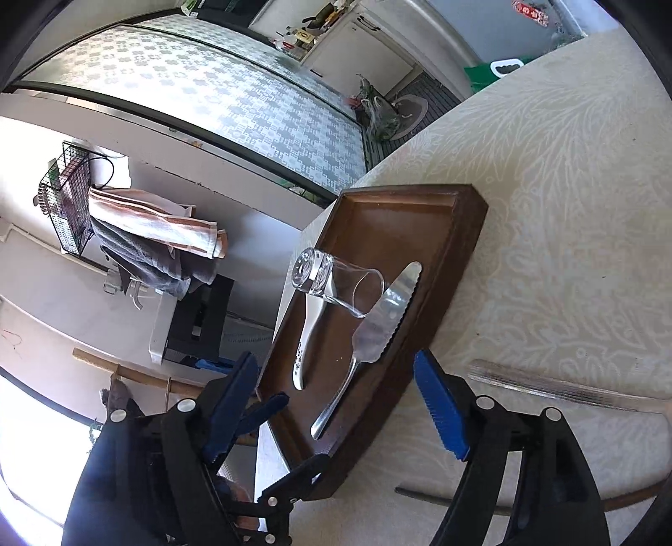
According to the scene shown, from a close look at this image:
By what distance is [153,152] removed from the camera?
1.592 ft

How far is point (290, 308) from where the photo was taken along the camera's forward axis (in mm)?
305

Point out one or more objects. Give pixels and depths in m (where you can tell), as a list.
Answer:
- tray (462, 251): 0.156 m
- pale spoon handle (545, 389)

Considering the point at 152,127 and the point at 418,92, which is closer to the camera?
the point at 152,127

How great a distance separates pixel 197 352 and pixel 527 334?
3.002 feet

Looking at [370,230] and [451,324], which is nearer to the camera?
[451,324]

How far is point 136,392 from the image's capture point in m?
0.978

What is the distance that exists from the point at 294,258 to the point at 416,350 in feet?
1.001

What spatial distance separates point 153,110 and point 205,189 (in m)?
0.452

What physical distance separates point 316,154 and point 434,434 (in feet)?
3.623

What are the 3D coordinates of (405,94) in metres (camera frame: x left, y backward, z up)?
(-0.513, -1.455, 1.378)

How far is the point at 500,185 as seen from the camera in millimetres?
153

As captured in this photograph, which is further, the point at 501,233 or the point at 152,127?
the point at 152,127

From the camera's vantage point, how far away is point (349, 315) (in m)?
0.237

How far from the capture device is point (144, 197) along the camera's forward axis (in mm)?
457

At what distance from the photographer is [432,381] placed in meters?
0.091

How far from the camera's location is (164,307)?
0.731m

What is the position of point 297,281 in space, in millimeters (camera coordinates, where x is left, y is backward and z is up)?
(29, -195, 2)
